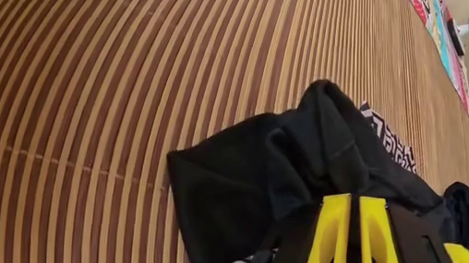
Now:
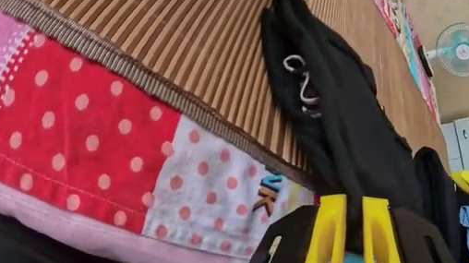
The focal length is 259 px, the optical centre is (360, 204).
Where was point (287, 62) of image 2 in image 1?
moved
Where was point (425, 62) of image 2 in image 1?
[455, 39]
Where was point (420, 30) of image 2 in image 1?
[451, 2]
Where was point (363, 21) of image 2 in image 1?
[382, 13]
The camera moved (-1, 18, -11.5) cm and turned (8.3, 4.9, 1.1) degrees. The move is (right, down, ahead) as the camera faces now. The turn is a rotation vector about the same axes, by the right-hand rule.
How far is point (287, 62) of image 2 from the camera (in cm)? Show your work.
Match in image 1: it moved, so can't triangulate
Depth by eye ≈ 22.6 cm
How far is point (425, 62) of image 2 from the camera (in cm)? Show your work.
Match in image 1: (455, 39)
Lens distortion: too large to triangulate
Depth by eye ≈ 153.8 cm
